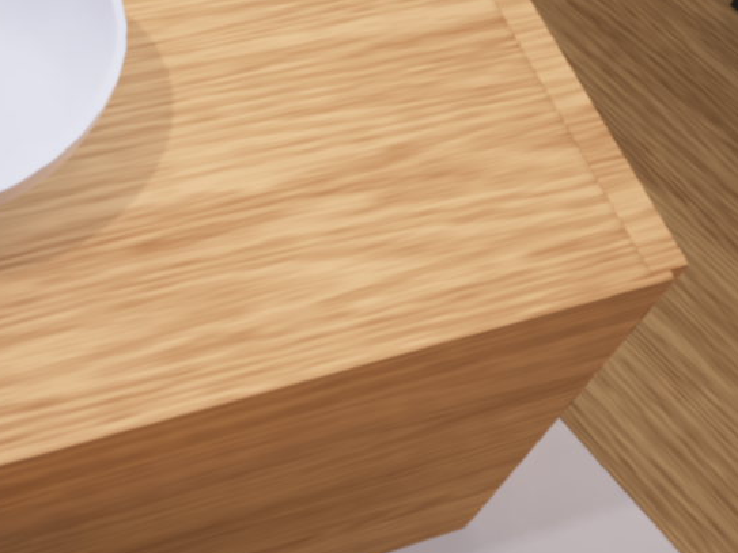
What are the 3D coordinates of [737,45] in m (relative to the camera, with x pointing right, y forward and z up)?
(0.798, 1.922, 0.502)

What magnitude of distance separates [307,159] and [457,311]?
3.16 inches

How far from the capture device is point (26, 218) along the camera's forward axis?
29.5 cm

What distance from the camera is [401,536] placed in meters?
0.574

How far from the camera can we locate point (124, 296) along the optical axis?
0.930 feet

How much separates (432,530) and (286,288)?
0.356 m

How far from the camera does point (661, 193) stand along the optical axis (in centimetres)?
169.9

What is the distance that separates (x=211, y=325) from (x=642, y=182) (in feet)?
5.093

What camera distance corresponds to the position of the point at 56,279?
0.284 metres

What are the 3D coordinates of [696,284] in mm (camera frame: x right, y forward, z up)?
(594, 1603, -15)

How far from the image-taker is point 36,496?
0.284m

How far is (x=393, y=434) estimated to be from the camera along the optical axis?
1.185 feet

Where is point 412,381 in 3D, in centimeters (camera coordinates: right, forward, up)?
(1.5, 31.1, -3.8)

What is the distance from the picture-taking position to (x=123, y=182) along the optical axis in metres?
0.306

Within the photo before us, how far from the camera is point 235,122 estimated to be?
0.324 metres
